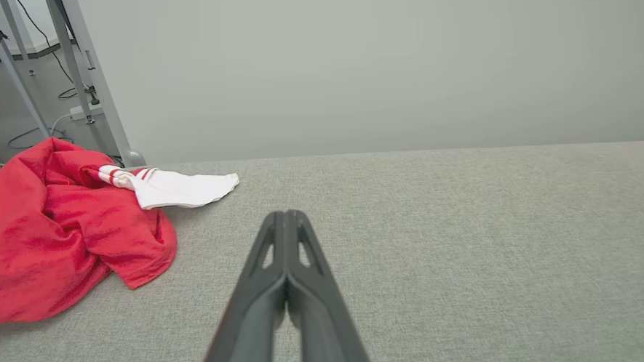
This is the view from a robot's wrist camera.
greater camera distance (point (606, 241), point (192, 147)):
Point (192, 147).
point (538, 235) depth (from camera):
0.33 m.
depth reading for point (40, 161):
0.31 m.
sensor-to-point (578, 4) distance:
0.58 m.
